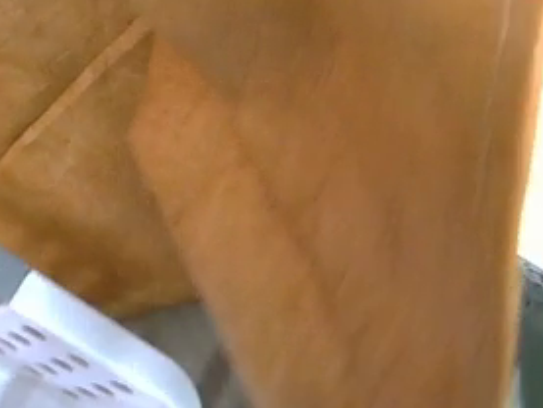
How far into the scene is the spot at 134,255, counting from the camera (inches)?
Estimated at 11 in.
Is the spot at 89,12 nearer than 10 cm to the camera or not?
no
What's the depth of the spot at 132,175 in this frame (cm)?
Roughly 26 cm from the viewpoint.
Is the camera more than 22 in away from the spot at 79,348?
no
